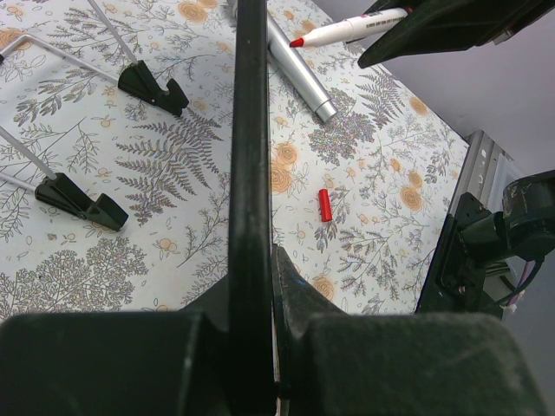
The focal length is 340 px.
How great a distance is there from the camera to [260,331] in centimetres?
6.5

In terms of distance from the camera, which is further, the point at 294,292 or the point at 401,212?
the point at 401,212

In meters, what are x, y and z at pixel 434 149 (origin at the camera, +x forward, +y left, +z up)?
(0.574, -0.277, 0.105)

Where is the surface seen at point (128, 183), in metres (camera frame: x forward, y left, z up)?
(0.325, 0.136, 0.027)

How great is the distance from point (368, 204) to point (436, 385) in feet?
1.431

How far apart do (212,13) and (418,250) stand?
43.8 cm

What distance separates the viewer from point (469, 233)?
0.477 m

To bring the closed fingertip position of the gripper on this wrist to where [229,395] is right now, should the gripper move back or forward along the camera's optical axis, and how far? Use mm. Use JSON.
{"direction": "back", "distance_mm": 93}

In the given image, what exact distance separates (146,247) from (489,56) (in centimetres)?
63.1

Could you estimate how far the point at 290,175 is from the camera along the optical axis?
1.359ft

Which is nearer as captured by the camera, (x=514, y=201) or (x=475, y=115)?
(x=514, y=201)

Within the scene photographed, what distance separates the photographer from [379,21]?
0.581ft

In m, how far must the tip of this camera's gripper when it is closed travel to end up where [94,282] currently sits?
0.197

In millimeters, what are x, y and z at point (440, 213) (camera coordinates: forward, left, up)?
(507, -254, -4)

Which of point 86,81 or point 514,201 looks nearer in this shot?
point 86,81

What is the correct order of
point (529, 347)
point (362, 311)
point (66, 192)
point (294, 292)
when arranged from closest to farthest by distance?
1. point (294, 292)
2. point (66, 192)
3. point (362, 311)
4. point (529, 347)

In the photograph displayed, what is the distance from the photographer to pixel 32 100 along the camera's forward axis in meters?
0.319

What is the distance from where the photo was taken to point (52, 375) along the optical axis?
30 mm

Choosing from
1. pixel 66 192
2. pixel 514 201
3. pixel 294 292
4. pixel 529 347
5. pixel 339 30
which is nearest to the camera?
pixel 294 292

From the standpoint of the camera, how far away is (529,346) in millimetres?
469

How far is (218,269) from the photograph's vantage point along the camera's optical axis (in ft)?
1.074

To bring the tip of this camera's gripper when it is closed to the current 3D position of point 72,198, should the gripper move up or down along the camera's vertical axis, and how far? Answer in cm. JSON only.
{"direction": "up", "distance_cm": 2.8}

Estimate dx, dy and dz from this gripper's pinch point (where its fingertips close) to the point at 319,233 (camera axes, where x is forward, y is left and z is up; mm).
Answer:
(247, -58, -8)

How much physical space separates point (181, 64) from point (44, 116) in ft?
0.556

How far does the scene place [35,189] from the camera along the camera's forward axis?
0.893 feet

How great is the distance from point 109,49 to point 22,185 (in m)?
0.188
